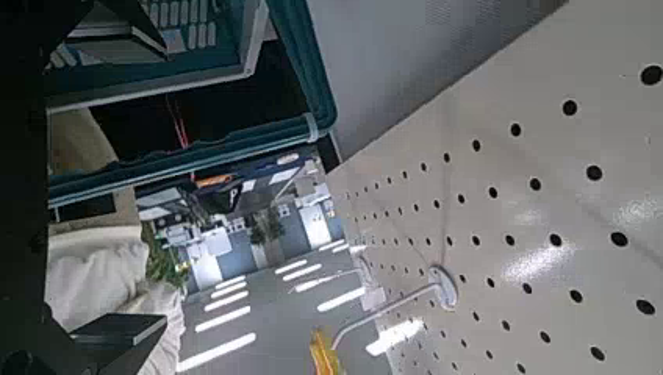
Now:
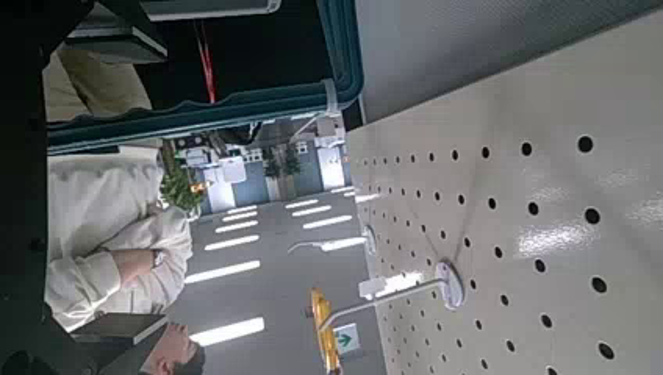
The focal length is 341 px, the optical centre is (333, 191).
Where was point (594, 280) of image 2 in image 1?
[551, 237]
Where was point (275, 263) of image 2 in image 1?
[272, 330]
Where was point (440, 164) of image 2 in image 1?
[413, 179]
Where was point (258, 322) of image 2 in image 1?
out of view
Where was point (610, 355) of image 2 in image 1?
[581, 299]
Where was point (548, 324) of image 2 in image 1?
[529, 290]
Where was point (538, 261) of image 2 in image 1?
[508, 237]
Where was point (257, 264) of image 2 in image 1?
[252, 337]
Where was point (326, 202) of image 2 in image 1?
[315, 261]
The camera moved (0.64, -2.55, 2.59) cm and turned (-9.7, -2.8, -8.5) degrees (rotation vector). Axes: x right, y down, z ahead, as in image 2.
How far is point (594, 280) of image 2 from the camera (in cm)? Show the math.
Match in image 1: (551, 237)
Lens distortion: small
Corrected for the turn = (551, 237) rotated by (9.7, 2.8, 8.5) degrees = (566, 213)
Shift in y = 213 - 280 = -67 px
Pixels from centre = 213 - 191 = 22 px
Depth = (focal length × move down - pixels from centre × move ahead) / shift = (341 × (-2.55) - 22 × 2.59) / (-67) = (-869.55 - 56.98) / (-67) = -926.53 / (-67) = 13.8 cm
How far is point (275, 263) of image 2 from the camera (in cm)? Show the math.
Match in image 1: (272, 330)
Lens distortion: small
Corrected for the turn = (272, 330) rotated by (9.7, 2.8, 8.5) degrees = (277, 257)
Shift in y = 257 - 263 = -6 px, too small to triangulate
Depth ≈ 452.0 cm
